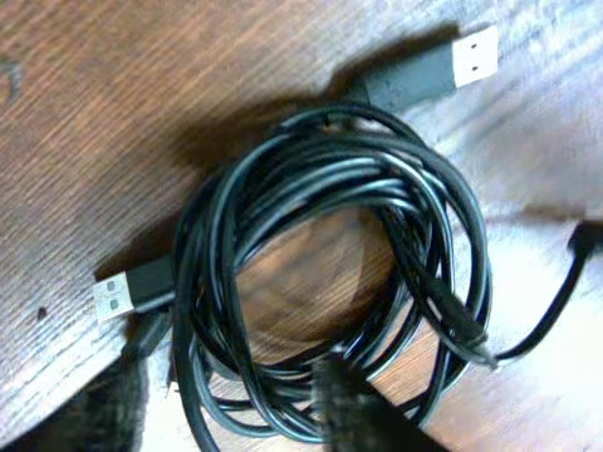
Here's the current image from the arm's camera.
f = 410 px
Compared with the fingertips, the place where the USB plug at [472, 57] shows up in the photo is higher.
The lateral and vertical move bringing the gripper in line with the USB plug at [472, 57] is 6.6cm right and 6.5cm up.
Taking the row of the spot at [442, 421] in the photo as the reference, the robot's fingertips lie above it.
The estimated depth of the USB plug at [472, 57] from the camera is 11.4cm.
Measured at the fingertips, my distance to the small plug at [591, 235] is 15.7cm.
